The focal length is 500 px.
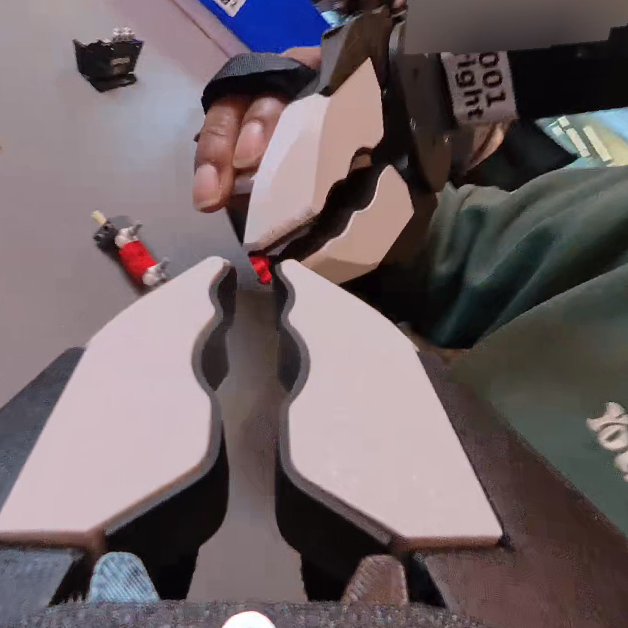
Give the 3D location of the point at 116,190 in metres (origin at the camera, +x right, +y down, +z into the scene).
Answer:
(-0.118, -0.074, 0.281)

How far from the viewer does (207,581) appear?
19.0 centimetres

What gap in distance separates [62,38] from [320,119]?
287 mm

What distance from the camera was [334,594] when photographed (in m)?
0.222

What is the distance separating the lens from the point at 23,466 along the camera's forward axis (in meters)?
0.067

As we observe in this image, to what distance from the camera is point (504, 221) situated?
39.2 cm

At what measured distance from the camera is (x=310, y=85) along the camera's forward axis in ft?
0.546

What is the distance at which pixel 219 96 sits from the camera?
181 mm

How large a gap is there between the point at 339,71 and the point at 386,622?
0.517 ft

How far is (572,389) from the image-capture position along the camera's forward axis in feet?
0.896

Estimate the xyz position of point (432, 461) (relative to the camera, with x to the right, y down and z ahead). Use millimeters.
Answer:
(17, 21, 76)

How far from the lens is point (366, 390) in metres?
0.087

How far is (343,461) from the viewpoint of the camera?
74 millimetres

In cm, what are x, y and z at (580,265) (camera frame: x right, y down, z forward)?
(16.5, -3.2, 33.7)
